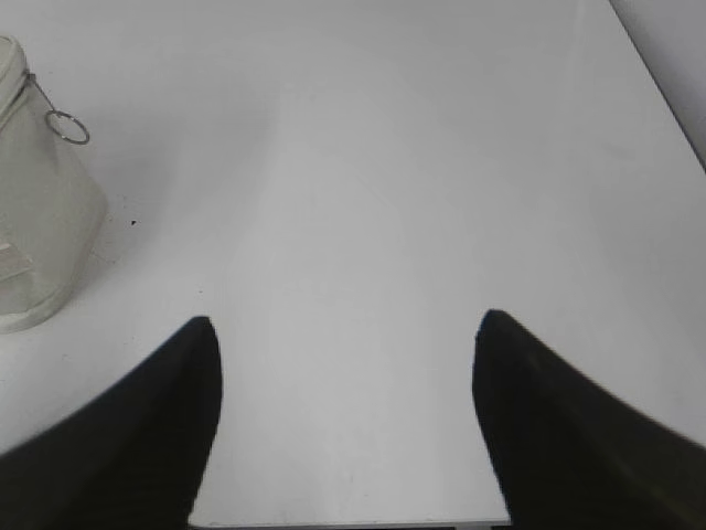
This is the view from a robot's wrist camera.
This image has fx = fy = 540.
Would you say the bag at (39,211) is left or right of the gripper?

Looks like left.

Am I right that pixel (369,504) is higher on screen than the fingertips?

No.

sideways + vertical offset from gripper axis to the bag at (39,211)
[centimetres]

It's 18.2cm to the left and 4.4cm down.

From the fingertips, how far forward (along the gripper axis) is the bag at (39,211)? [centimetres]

The bag at (39,211): 21.1cm.

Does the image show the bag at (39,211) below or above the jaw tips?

The bag at (39,211) appears above the jaw tips in the image.

